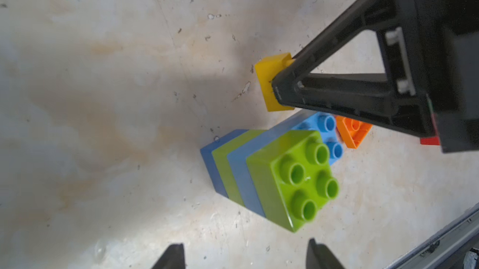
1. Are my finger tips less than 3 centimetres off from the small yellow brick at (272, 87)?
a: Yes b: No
b
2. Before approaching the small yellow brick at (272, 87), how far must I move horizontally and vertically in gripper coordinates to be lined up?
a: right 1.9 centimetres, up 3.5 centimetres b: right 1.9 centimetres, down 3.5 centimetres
a
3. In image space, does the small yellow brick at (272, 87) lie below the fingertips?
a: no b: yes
a
